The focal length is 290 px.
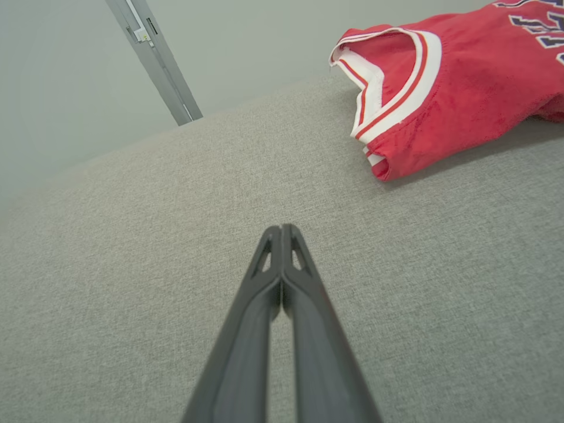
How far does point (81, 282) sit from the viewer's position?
241 mm

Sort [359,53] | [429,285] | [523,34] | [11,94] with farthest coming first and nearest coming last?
[11,94]
[359,53]
[523,34]
[429,285]

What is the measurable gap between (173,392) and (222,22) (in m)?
0.729

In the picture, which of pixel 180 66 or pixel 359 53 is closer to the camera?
pixel 359 53

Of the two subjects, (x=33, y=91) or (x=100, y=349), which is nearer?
(x=100, y=349)

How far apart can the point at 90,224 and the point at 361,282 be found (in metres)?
0.281

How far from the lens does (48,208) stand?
14.49 inches

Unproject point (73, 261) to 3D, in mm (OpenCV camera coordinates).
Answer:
(-196, 47, 264)

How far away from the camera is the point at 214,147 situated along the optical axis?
34.2cm

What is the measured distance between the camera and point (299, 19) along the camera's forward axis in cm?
66.8

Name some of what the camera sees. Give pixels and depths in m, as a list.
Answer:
- red basketball jersey (483, 76): 0.201 m

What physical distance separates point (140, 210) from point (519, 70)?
330 millimetres

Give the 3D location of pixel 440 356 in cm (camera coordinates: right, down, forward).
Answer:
(7.9, 7.2, 14.5)

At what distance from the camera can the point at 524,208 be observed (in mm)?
183

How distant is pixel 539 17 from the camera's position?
0.728 ft

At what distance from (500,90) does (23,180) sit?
3.637 feet

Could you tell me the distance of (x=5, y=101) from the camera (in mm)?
672

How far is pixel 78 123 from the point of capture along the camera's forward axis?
740mm
